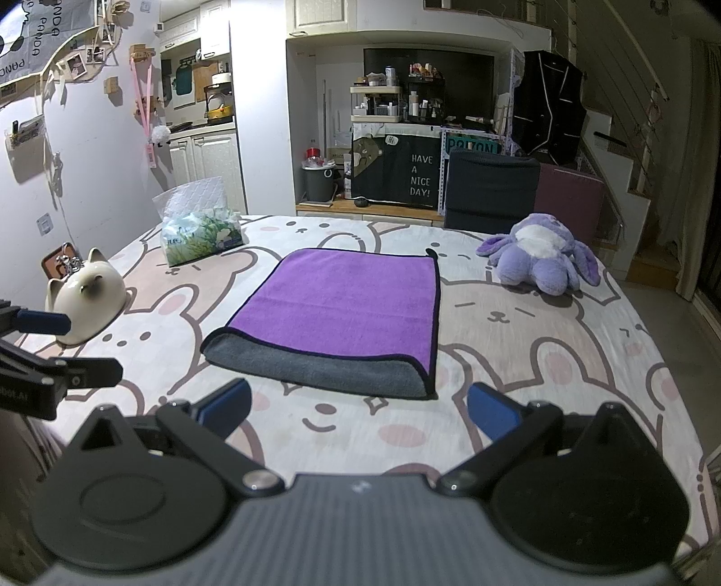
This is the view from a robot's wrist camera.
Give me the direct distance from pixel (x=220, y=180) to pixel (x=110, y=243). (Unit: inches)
26.2 inches.
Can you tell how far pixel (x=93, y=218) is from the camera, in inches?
33.6 inches.
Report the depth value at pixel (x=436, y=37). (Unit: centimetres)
156.5 centimetres.
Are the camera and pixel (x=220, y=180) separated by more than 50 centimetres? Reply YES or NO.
YES.
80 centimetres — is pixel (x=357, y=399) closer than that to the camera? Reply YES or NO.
YES.
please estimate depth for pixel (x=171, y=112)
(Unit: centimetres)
250.2 centimetres.
